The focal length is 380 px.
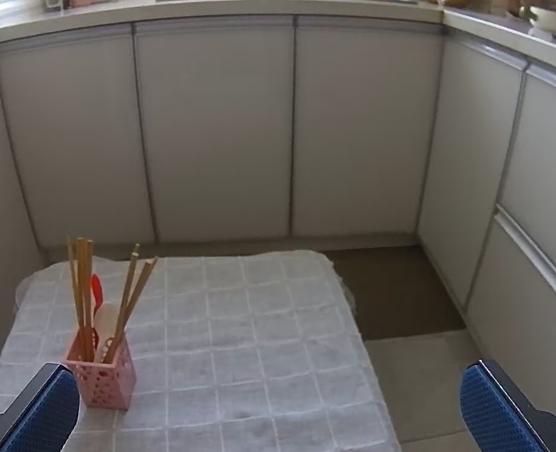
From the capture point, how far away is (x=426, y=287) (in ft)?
3.707

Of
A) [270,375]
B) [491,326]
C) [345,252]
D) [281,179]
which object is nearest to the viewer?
[270,375]

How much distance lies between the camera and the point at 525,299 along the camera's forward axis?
2.344ft

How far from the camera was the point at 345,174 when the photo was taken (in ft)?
3.709

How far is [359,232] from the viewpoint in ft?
4.084

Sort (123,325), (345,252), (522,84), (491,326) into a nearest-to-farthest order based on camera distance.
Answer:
1. (123,325)
2. (522,84)
3. (491,326)
4. (345,252)

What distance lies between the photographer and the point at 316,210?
1.187 metres

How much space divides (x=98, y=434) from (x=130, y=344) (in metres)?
0.163

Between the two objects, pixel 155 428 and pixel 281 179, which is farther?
pixel 281 179

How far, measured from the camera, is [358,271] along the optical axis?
118.8 cm

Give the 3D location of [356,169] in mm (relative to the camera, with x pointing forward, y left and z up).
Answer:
(1125, -213, 152)

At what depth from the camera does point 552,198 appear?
63.1 cm

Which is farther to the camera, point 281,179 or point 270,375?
point 281,179

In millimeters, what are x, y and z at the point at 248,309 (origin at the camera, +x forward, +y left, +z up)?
(674, 48, -135)

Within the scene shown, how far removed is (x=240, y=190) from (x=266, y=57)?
36.2 centimetres

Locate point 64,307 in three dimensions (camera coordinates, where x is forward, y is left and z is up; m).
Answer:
(0.655, 0.365, -0.140)

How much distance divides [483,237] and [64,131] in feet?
3.470

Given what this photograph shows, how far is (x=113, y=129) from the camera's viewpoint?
1002mm

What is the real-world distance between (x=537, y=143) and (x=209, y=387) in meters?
0.682

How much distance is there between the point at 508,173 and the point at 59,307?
0.882 metres

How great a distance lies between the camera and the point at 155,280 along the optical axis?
723 millimetres

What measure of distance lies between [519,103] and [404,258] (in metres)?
0.645

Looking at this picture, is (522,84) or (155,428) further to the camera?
(522,84)
